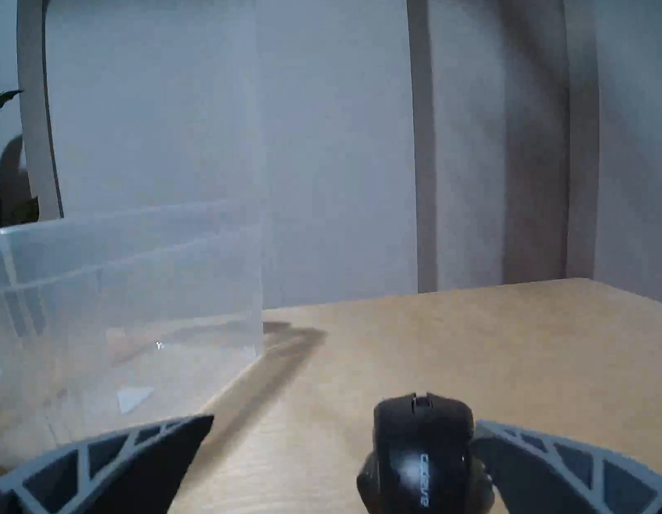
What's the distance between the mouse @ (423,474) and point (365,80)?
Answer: 1.414m
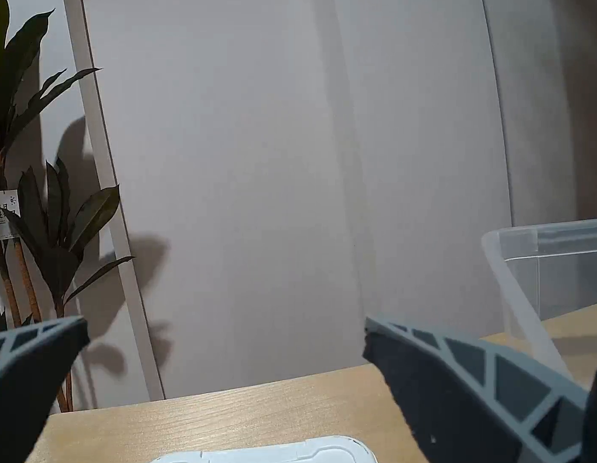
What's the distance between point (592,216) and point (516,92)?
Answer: 0.649m
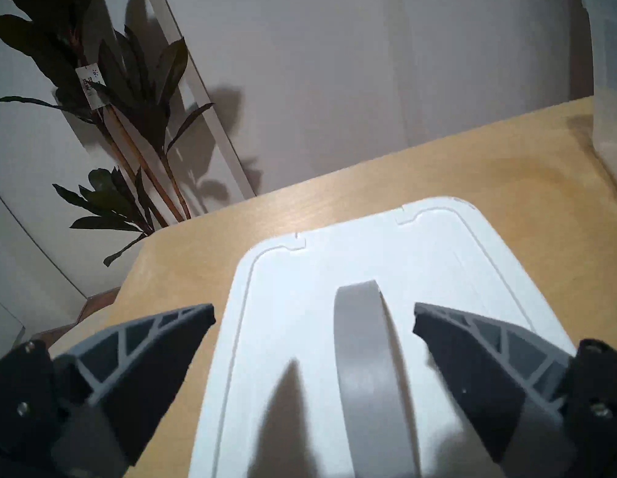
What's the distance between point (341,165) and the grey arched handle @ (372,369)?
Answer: 1.382m
